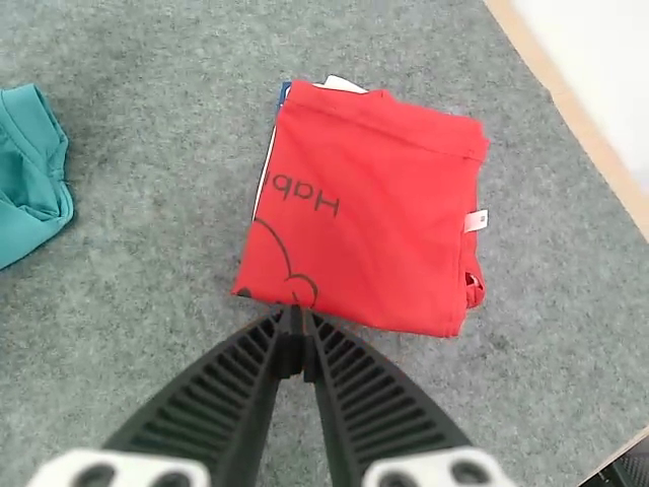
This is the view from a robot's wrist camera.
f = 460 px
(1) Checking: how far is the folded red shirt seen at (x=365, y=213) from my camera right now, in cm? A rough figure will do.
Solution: Approx. 31 cm.
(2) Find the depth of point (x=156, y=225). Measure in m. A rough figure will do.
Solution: Approx. 0.32 m.
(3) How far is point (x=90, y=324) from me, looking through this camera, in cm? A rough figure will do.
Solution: Approx. 28 cm.
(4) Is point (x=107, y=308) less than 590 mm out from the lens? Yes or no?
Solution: Yes.
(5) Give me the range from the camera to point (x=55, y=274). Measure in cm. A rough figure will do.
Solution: Approx. 29 cm.
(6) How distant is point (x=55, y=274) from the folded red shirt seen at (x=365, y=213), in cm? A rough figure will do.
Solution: Approx. 20 cm.
